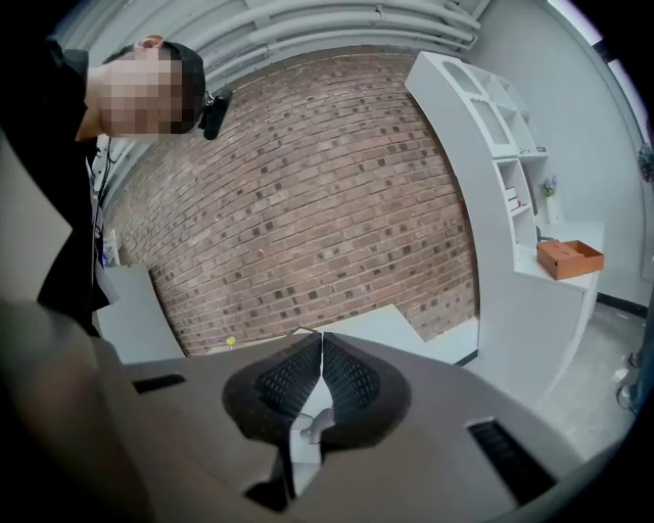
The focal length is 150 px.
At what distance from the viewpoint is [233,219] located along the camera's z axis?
76.2 centimetres

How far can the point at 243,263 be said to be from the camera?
2.580ft

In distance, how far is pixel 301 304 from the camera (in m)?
0.797

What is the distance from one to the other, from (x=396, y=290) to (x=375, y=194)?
1.682 ft

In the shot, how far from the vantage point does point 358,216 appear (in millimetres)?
737

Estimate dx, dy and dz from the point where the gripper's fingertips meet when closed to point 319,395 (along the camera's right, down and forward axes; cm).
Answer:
(-1.3, 34.2, 25.4)

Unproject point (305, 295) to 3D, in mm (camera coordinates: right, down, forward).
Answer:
(-111, 191, 791)

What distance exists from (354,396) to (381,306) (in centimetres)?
79.4

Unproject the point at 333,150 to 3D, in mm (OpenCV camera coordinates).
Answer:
(39, -563, 703)

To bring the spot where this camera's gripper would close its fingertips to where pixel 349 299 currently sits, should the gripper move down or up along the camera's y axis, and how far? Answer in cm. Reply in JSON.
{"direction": "down", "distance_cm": 15.9}

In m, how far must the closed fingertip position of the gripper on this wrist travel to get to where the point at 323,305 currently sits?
0.714

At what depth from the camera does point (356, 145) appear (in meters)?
0.696

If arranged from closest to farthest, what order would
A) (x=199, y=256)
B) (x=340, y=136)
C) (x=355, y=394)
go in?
(x=355, y=394)
(x=340, y=136)
(x=199, y=256)

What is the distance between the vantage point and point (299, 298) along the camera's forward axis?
2.605ft

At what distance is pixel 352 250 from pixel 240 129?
99.0 centimetres

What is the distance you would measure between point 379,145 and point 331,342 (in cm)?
93.6

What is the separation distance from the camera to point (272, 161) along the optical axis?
2.361ft

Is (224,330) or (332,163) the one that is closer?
(332,163)

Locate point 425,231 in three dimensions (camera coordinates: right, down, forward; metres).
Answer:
(0.531, -0.150, 0.735)

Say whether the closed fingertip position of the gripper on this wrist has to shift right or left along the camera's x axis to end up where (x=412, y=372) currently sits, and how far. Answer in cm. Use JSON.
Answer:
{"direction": "right", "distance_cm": 4.7}

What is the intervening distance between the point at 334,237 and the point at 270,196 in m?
0.396

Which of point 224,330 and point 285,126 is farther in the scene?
point 224,330

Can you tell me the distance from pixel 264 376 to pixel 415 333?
1.892 ft

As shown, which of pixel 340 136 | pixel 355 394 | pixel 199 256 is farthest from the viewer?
pixel 199 256

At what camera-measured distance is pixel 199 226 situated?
2.544 feet

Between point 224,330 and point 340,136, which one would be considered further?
point 224,330

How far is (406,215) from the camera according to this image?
729 mm
